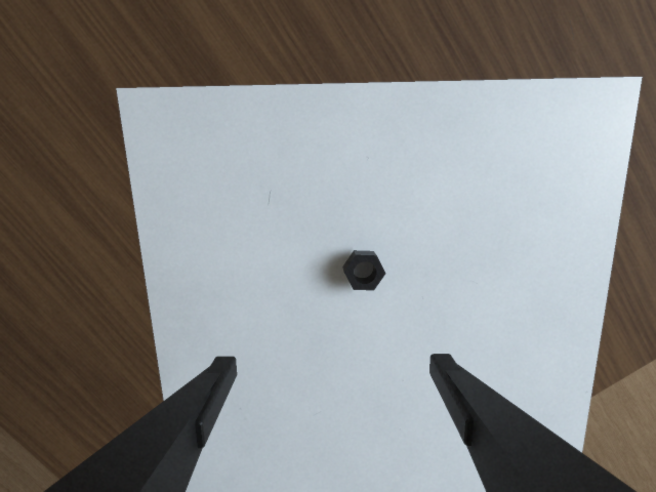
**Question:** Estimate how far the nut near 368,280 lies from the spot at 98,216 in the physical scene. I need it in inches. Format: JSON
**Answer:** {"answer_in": 7.6}

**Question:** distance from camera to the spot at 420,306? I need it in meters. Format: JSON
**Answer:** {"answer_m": 0.267}

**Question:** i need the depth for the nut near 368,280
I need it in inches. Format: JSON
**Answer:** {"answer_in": 9.9}

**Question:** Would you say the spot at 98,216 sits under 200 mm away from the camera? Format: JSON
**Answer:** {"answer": false}

